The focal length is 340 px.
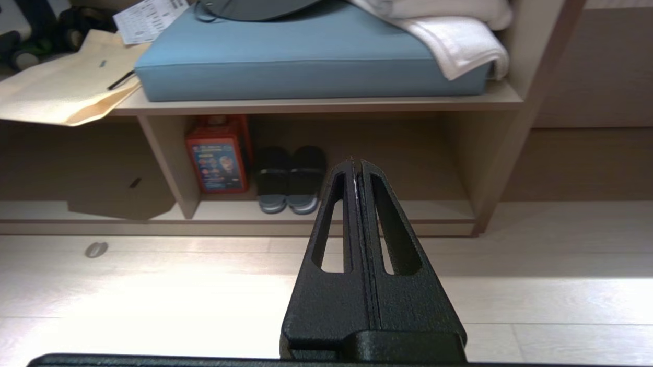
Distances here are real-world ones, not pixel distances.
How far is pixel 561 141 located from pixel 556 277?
23.51 inches

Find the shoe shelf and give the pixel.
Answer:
[409, 209]

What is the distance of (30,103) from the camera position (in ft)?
2.310

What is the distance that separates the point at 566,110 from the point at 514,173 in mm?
372

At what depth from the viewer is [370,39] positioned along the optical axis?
69.1 centimetres

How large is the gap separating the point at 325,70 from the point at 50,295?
0.903 meters

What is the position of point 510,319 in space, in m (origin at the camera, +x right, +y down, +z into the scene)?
(0.429, 0.317, 0.787)

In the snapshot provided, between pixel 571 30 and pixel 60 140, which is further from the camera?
pixel 60 140

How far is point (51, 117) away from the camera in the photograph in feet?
2.188

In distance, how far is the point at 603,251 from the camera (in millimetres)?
906

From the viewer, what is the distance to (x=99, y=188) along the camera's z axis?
41.35 inches

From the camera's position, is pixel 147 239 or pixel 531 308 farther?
pixel 147 239

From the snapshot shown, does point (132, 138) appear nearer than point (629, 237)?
No

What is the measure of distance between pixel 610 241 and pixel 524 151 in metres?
0.388

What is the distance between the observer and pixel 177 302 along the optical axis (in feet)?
2.781

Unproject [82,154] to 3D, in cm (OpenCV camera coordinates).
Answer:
(-84.6, -10.0, 117.4)

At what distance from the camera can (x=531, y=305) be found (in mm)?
808

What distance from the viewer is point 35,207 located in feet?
3.300
